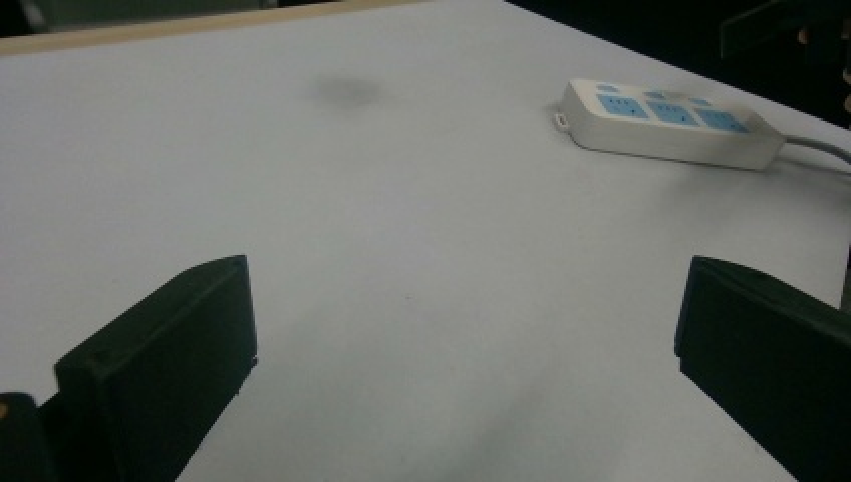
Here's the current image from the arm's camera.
| the power strip at column 625, row 119 major axis length | 17 centimetres |
| the power strip at column 625, row 119 z distance from camera | 32 centimetres |
